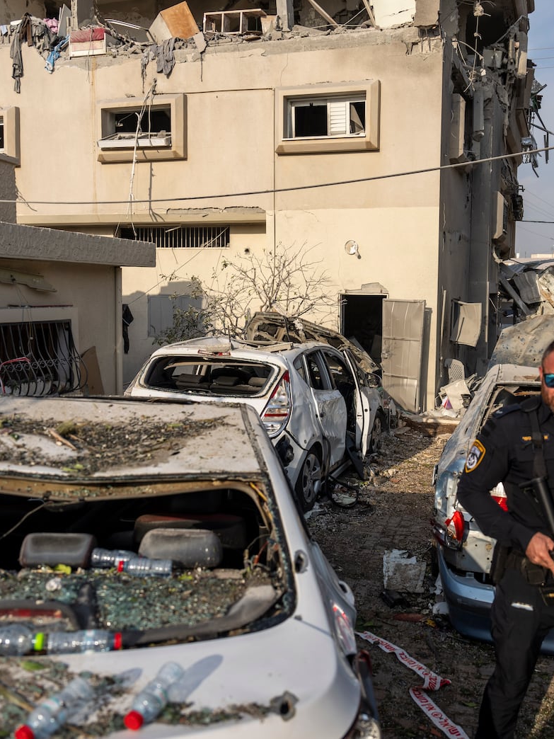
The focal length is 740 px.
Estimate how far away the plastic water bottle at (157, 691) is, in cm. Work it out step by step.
Edges: (181, 667), (127, 729)
Physical size ≈ 20.2 cm
Apparent size = √((181 - 127)² + (729 - 667)²) = 82 px
Depth = focal length · physical size / apparent size = 740 · 20.2 / 82 = 182.3 cm
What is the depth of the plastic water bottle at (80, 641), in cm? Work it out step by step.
Edges: (46, 644), (122, 639)
Physical size ≈ 21.4 cm
Apparent size = √((122 - 46)² + (644 - 639)²) = 76 px
Depth = focal length · physical size / apparent size = 740 · 21.4 / 76 = 208.4 cm
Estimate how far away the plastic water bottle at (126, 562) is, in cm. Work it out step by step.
Edges: (91, 555), (172, 571)
Physical size ≈ 30.6 cm
Apparent size = √((172 - 91)² + (571 - 555)²) = 83 px
Depth = focal length · physical size / apparent size = 740 · 30.6 / 83 = 272.8 cm
